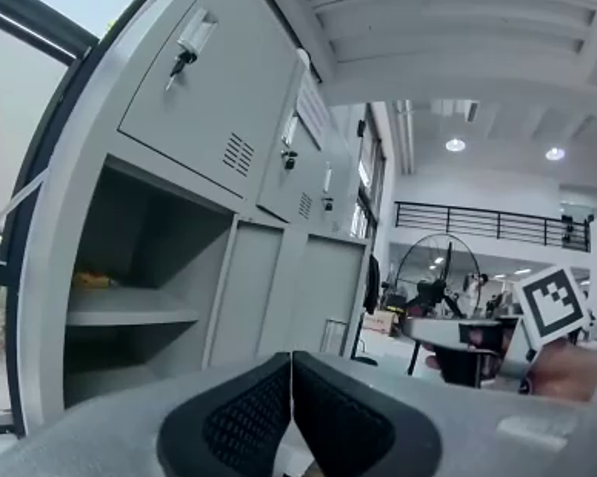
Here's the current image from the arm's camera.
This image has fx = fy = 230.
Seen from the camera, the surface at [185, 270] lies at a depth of 48.7 centimeters.
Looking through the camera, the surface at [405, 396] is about 6.5 centimeters away.
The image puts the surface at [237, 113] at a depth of 39.2 centimeters.
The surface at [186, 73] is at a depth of 28.7 centimeters.
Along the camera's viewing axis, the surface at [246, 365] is 9.0 centimeters out.
